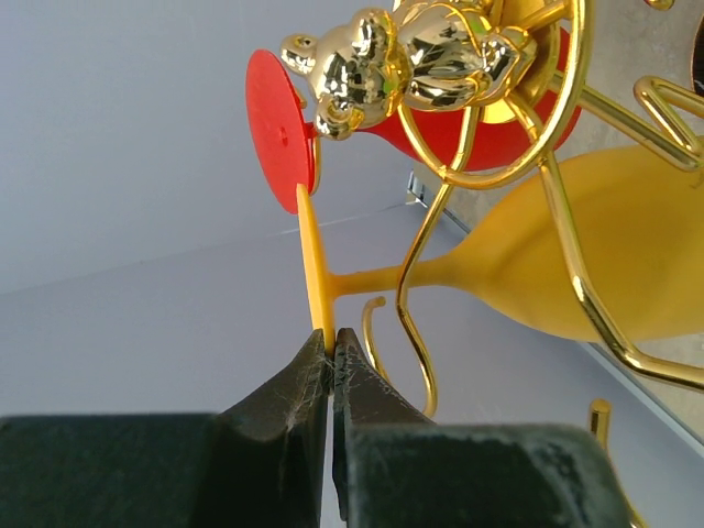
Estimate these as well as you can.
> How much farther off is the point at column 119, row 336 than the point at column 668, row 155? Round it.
~34 cm
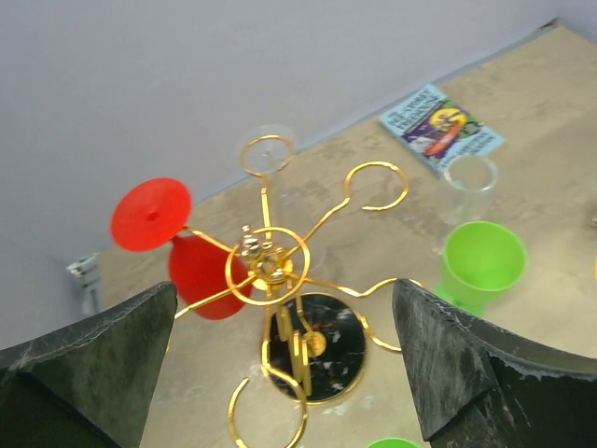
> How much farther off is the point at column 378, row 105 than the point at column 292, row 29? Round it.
~20 cm
